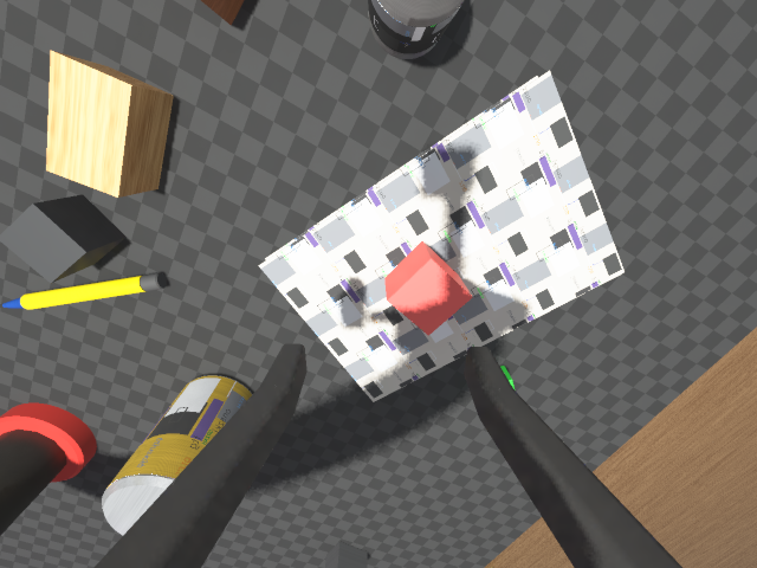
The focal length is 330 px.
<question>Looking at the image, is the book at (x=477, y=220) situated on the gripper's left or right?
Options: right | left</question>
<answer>right</answer>
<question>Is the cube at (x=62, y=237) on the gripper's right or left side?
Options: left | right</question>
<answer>left</answer>
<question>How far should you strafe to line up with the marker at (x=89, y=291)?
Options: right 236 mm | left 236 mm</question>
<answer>left 236 mm</answer>
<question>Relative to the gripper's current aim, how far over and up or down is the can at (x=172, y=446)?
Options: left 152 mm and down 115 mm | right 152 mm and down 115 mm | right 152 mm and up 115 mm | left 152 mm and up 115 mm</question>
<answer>left 152 mm and down 115 mm</answer>
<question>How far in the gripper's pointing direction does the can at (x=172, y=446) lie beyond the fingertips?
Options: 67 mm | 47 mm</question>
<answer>47 mm</answer>
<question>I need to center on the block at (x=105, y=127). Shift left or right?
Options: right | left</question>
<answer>left</answer>
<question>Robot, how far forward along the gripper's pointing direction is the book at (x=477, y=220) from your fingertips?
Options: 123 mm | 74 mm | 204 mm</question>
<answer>123 mm</answer>
